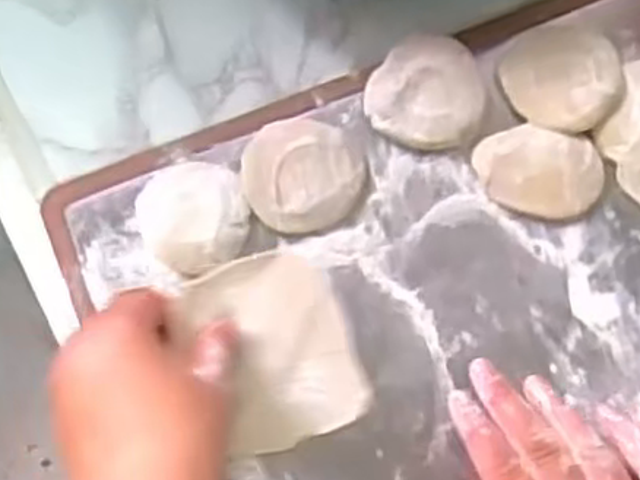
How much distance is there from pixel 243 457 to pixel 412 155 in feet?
0.61

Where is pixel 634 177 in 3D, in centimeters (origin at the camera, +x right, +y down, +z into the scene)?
(17.0, -3.4, 54.4)

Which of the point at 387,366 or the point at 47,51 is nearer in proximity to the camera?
the point at 387,366

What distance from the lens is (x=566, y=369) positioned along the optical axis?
52.6 centimetres

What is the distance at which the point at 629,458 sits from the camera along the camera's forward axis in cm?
48.3

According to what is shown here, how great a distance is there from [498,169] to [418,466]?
0.535 ft

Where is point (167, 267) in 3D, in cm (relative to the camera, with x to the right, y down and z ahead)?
(-8.1, 1.5, 53.0)

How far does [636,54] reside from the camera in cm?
56.7

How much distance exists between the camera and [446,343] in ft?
1.73

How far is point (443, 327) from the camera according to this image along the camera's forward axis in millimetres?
530

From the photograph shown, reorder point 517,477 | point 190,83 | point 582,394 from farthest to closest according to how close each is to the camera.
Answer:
point 190,83 > point 582,394 > point 517,477

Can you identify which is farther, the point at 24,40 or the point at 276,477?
the point at 24,40

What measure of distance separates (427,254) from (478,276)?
0.03 m

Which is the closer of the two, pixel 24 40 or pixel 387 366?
pixel 387 366

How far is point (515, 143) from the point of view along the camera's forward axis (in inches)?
21.37

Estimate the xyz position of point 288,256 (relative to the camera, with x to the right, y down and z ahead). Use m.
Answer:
(-0.017, 0.009, 0.538)

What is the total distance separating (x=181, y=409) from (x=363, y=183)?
174mm

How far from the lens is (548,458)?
47.6 centimetres

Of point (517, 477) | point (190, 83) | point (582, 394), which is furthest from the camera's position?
point (190, 83)

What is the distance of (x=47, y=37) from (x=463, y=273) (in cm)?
27.3

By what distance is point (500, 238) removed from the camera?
54.2 cm

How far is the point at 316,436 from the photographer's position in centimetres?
51.7

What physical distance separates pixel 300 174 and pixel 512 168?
0.11m
